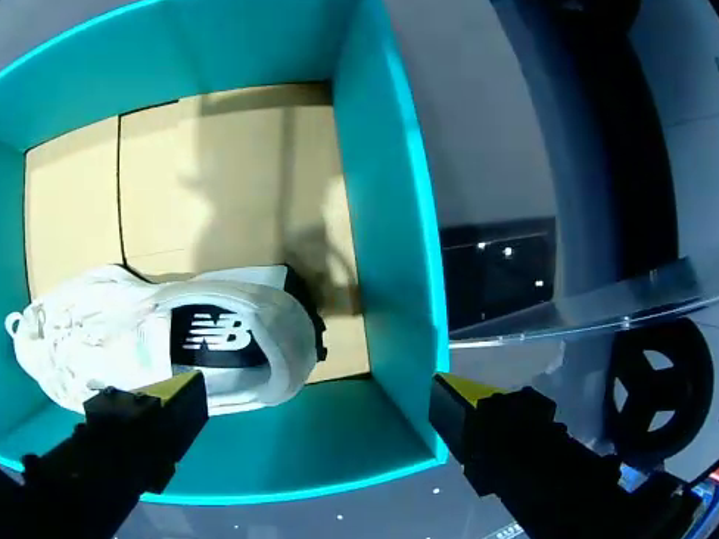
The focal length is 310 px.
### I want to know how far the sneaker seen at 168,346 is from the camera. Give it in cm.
I'd estimate 15.3 cm.

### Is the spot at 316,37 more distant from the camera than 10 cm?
yes

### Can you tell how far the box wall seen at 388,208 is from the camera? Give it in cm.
18.2 cm from the camera.

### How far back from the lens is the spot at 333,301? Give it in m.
The camera is 0.271 m from the spot at 333,301.

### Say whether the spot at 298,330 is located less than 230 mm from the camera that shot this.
yes

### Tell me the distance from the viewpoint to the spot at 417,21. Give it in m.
It's roughly 0.287 m from the lens.

